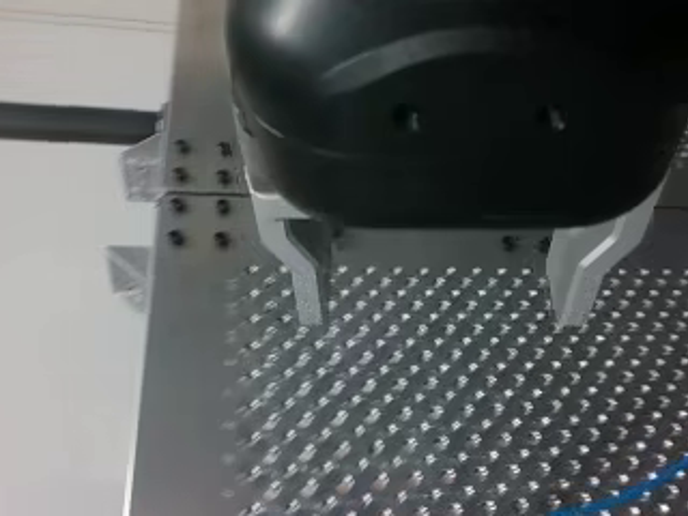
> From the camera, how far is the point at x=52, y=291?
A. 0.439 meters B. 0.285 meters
A.
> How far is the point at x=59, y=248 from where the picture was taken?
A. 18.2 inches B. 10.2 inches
A.
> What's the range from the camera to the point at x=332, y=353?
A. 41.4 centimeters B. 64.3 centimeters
A.
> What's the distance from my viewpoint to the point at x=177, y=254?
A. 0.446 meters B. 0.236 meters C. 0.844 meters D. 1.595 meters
A.
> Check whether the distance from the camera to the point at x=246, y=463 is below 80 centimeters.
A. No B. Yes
B.
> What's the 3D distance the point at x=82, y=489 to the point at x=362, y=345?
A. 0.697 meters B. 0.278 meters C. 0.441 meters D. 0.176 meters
D.
